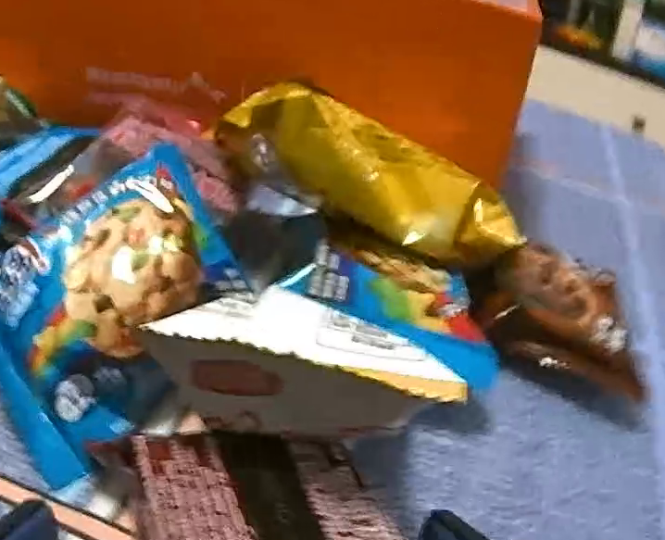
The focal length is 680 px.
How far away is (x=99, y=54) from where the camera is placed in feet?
0.98

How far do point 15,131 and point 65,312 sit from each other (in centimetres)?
15.6

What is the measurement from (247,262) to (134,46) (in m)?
0.12

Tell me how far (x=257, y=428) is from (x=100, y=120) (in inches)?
8.69

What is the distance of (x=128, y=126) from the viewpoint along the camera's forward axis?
0.794ft

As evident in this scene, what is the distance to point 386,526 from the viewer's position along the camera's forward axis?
0.455 feet

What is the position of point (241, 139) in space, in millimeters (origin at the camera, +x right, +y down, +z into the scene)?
(-30, -45, 230)

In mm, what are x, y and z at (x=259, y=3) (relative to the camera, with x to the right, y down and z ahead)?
(-28, -113, 276)

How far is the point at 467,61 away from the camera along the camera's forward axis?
0.889ft

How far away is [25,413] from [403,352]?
99 mm

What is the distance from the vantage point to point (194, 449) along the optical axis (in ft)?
0.47

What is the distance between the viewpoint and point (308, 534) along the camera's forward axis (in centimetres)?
13.0

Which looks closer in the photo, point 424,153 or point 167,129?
point 424,153

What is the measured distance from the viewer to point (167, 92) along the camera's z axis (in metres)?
0.30

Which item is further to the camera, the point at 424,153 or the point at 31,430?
the point at 424,153

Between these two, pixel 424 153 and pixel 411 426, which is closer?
pixel 411 426

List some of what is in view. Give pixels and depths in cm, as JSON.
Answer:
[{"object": "dark red wafer pack", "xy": [232, 527], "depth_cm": 12.6}]

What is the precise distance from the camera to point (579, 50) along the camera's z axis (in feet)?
4.59
